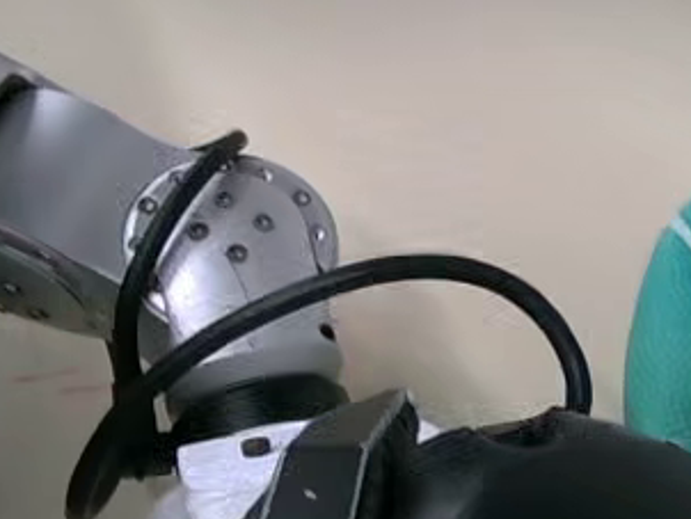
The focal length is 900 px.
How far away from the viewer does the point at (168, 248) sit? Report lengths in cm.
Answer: Around 24.8 centimeters.
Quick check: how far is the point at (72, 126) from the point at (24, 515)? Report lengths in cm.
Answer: Around 12.1 centimeters.
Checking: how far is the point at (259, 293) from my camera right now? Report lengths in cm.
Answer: Around 24.4 centimeters.
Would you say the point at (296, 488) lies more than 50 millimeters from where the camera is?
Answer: Yes.
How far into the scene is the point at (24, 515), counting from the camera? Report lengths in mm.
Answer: Around 286 millimeters.
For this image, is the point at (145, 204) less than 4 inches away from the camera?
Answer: No.
